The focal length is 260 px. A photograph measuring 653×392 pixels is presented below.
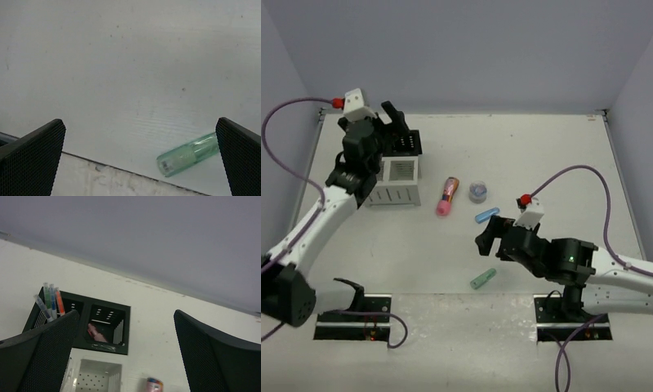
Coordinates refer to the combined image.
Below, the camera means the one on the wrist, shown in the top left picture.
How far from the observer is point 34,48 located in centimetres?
42.5

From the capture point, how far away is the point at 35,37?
0.423m

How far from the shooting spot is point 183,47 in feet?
0.985

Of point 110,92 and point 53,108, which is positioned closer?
point 110,92

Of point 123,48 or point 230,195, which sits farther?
point 123,48

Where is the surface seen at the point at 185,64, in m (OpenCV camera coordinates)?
(0.064, -0.039, 0.299)

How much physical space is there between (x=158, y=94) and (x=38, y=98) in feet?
0.683

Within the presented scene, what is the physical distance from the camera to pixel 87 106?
37.3 centimetres

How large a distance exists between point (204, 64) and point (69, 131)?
218mm

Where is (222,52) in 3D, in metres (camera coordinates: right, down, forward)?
(0.100, -0.050, 0.278)

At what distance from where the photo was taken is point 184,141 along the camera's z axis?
302 millimetres

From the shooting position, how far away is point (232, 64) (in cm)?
27.3

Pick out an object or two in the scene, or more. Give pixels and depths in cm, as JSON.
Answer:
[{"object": "green capsule", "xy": [187, 155], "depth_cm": 28.9}]

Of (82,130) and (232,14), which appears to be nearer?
(232,14)

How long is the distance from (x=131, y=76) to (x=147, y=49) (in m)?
0.039

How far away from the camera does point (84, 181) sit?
0.371m

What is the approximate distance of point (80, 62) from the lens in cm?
37.7

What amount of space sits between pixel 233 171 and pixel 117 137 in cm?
23.3
